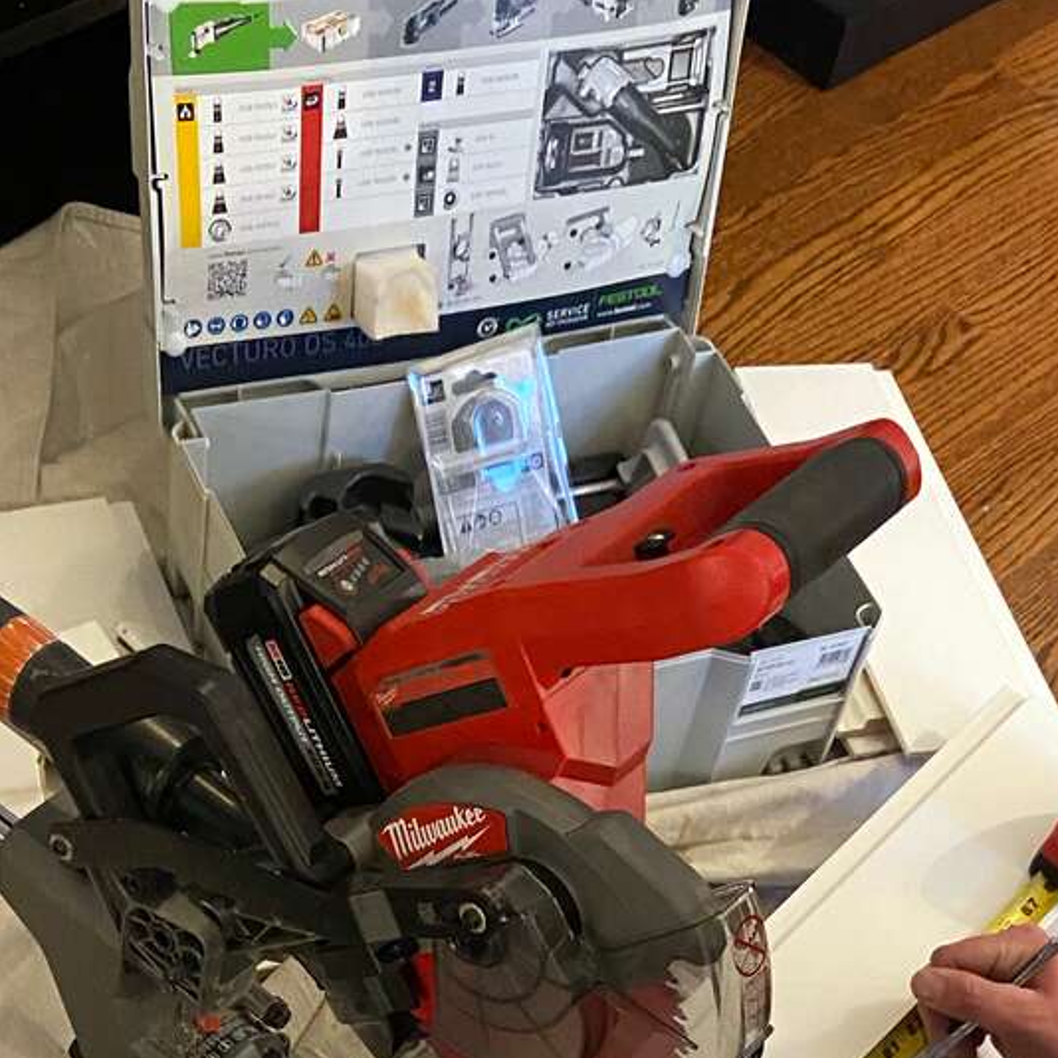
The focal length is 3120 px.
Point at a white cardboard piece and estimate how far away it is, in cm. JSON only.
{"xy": [910, 565], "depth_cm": 202.6}
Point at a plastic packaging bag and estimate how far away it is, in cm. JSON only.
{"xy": [492, 446], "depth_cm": 191.4}
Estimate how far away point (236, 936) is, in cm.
145.4
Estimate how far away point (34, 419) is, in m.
2.068
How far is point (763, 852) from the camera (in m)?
1.874
